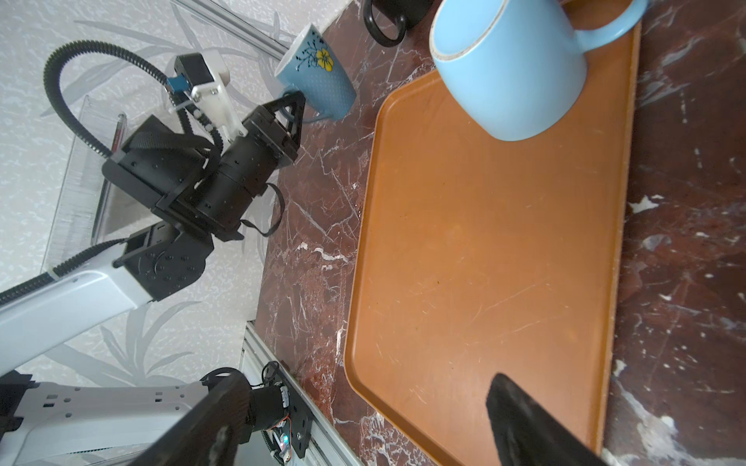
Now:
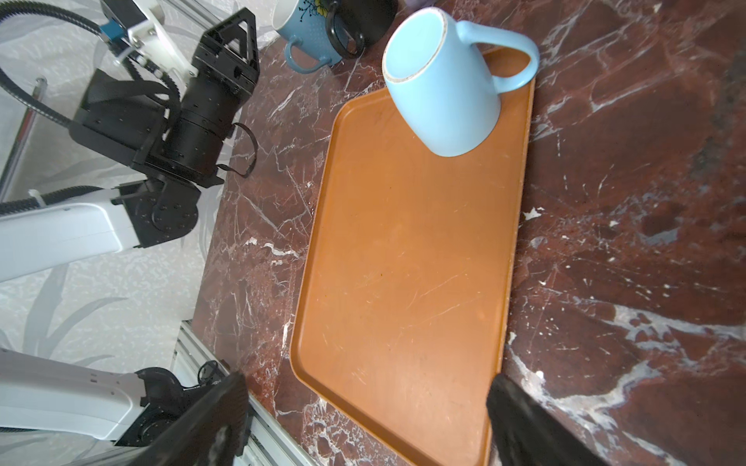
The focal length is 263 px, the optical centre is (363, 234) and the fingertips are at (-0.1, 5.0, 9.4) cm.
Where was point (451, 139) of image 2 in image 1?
[519, 119]
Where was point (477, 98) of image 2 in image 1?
[555, 63]
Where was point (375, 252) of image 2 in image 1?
[429, 257]
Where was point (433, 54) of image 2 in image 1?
[495, 17]
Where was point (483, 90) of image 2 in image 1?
[563, 50]
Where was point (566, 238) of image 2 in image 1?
[704, 236]
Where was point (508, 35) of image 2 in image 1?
out of view
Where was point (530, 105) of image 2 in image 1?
[635, 59]
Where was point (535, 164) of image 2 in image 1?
[645, 138]
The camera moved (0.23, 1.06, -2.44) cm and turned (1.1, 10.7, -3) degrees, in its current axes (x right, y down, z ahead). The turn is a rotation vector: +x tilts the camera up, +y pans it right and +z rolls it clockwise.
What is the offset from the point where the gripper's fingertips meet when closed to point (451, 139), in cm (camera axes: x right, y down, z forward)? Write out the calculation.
In image 1: (519, 119)
Lens distortion: small
Corrected for the turn = (519, 119) rotated by (-1.1, -10.7, 3) degrees = (463, 141)
Parallax in x = 463 - 451 = 12 px
Pixels from centre = 463 - 363 = 100 px
Depth = (focal length * move right - pixels from centre * move ahead) / parallax = (263 * 0.23 - 100 * (-2.44)) / 12 = (60.49 - (-244)) / 12 = 304.49 / 12 = 25.4 cm
Right of the camera ~ 8.5 cm
Down from the camera ~ -8.6 cm
Offset = (right, down, depth) - fingertips = (8.5, -8.6, 25.4) - (-0.1, 5.0, 9.4) = (8.6, -13.6, 16.0) cm
Would closing now pinch that exact spot? no
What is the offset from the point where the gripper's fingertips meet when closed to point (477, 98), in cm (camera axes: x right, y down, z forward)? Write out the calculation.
In image 1: (555, 63)
Lens distortion: small
Corrected for the turn = (555, 63) rotated by (-1.1, -10.7, 3) degrees = (494, 96)
Parallax in x = 494 - 477 = 17 px
Pixels from centre = 494 - 363 = 131 px
Depth = (focal length * move right - pixels from centre * move ahead) / parallax = (263 * 0.23 - 131 * (-2.44)) / 17 = (60.49 - (-319.64)) / 17 = 380.13 / 17 = 22.4 cm
Right of the camera ~ 9.7 cm
Down from the camera ~ -10.9 cm
Offset = (right, down, depth) - fingertips = (9.7, -10.9, 22.4) - (-0.1, 5.0, 9.4) = (9.8, -15.9, 13.0) cm
Would closing now pinch that exact spot? no
